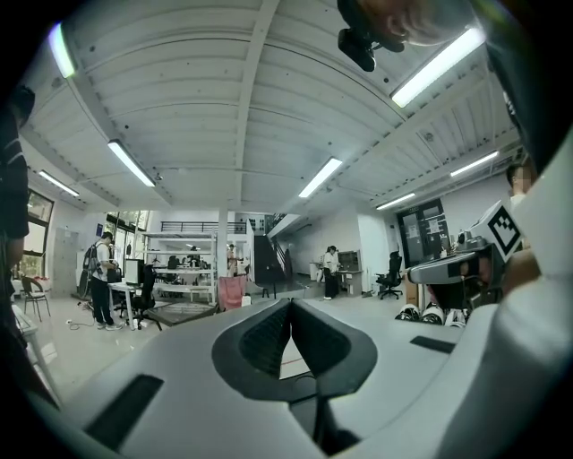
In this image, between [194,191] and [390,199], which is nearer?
[194,191]

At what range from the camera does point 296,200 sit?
3880 mm

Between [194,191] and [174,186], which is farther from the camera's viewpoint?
[194,191]

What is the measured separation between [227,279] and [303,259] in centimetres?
353.9

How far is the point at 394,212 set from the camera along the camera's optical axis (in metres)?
4.632

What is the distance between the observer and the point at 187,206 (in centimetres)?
326.0

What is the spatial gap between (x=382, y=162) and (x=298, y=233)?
14.201ft

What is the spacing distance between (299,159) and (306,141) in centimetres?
41.3

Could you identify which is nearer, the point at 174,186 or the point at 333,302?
the point at 174,186

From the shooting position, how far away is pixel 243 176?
2.551 metres

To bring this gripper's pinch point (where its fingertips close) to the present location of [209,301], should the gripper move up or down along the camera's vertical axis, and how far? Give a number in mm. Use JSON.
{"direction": "down", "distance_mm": 1387}

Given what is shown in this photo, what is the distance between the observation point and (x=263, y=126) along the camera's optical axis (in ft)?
4.986

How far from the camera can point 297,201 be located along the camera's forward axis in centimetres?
394.9

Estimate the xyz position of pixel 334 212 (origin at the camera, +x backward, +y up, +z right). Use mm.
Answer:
(-4518, 706, 1548)

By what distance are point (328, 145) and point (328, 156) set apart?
0.263 metres

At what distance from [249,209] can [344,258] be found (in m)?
3.267

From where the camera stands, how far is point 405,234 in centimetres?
437.5

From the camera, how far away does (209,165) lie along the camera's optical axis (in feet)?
6.890

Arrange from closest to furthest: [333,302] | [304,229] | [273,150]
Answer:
[273,150], [333,302], [304,229]

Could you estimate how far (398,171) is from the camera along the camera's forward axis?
2521 millimetres

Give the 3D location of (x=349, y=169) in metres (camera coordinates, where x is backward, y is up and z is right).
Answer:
(-2.442, 1.249, 1.199)

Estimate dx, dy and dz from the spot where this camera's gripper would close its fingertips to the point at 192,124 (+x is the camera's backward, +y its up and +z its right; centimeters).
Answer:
(-115.6, 146.2, -125.8)

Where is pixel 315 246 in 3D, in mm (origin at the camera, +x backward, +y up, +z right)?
(-5233, -529, 1025)

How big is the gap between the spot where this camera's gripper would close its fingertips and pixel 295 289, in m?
4.094

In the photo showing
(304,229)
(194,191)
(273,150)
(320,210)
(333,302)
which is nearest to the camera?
(273,150)

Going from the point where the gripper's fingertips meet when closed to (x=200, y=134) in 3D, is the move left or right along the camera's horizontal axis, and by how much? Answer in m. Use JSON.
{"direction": "left", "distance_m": 1.246}

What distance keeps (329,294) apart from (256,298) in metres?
2.127
